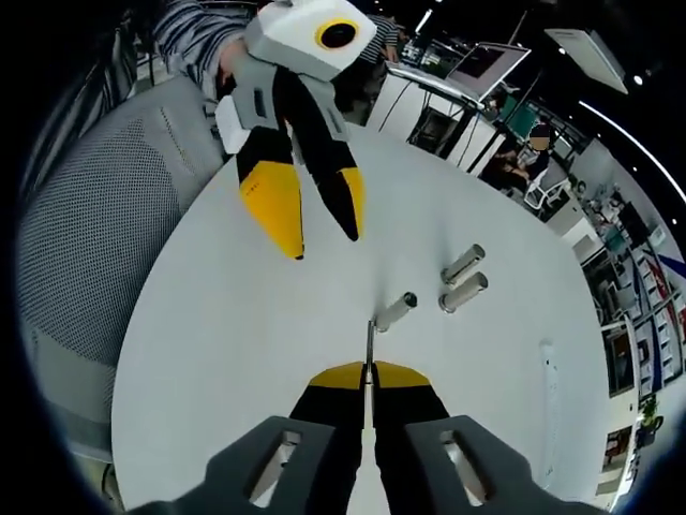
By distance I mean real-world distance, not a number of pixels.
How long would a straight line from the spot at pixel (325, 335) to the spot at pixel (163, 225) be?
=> About 9.5 in.
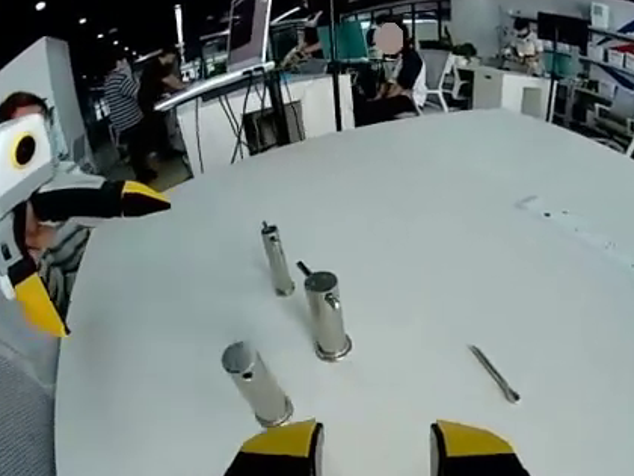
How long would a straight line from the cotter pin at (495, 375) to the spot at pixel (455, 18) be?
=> About 242.4 in.
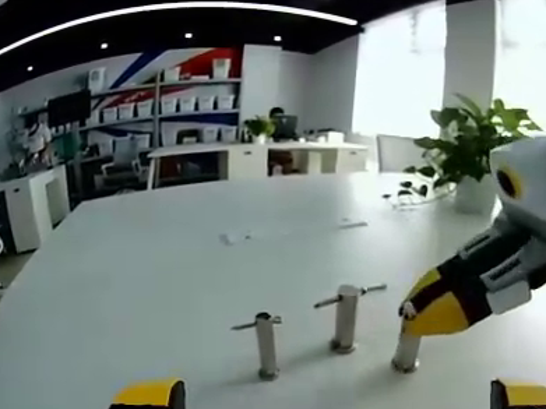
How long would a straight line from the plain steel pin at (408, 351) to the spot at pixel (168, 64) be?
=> About 234.6 in.
